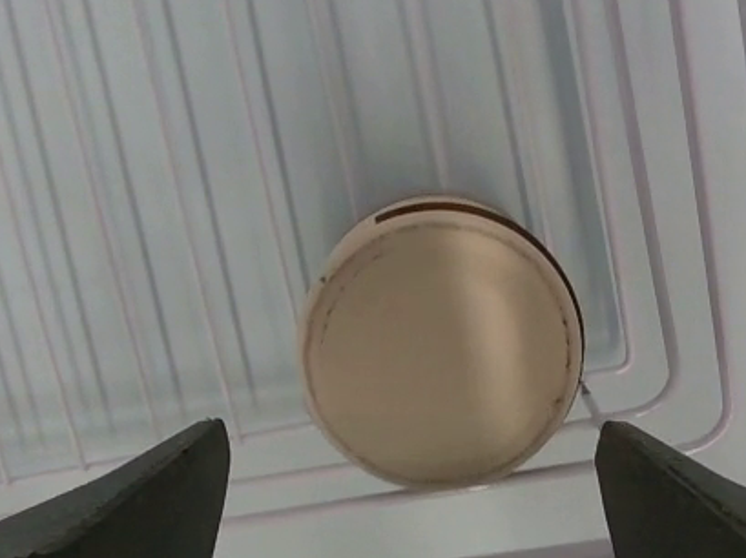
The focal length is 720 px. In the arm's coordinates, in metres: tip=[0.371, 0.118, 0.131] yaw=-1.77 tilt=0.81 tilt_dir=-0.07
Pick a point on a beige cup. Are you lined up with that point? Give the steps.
Beige cup: at (442, 340)
Spot straight below the gripper: (419, 426)
Offset right in the picture: about 0.005 m
Offset up in the picture: about 0.019 m
Picture right, in the arm's axes = (cos(yaw), sin(yaw)) = (cos(-1.77), sin(-1.77)) = (-0.198, -0.980)
Picture up, in the arm's axes = (-sin(yaw), cos(yaw)) = (0.980, -0.198)
Move = offset right * picture right + offset up * picture up = 0.005 * (-0.198, -0.980) + 0.019 * (0.980, -0.198) = (0.018, -0.009) m
New position = tip + move = (0.371, 0.118) + (0.018, -0.009) = (0.389, 0.109) m
Distance to move = sqrt(0.018^2 + (-0.009)^2) = 0.02012 m
Lined up (within 0.02 m)? 0.02012 >= 0.02, so no
